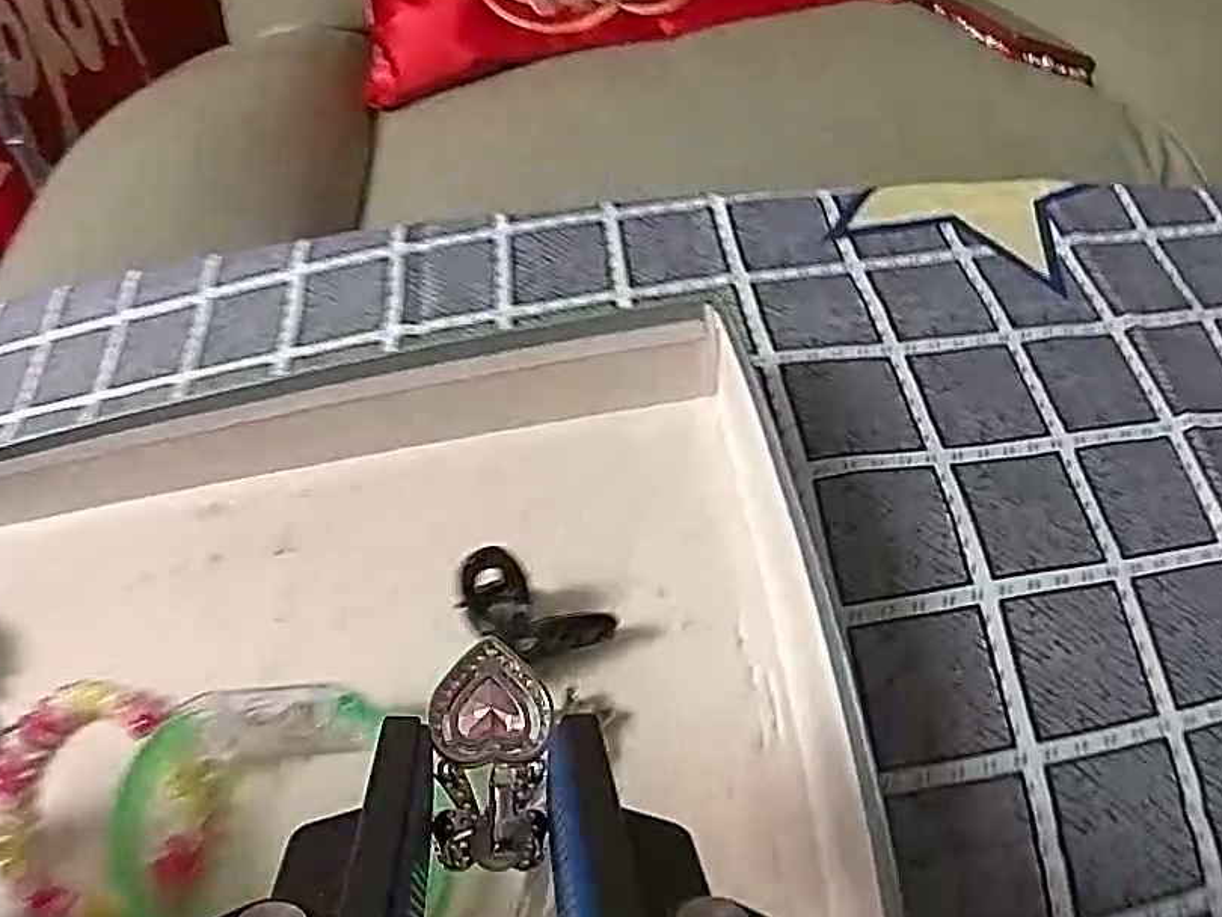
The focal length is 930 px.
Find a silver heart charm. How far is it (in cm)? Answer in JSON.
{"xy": [494, 712], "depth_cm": 13.0}
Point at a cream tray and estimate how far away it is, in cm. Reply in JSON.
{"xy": [293, 528], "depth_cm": 25.9}
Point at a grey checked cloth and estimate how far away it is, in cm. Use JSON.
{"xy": [1215, 665], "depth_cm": 17.2}
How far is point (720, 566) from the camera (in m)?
0.222
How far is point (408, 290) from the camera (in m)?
0.321
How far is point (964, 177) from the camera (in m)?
0.428
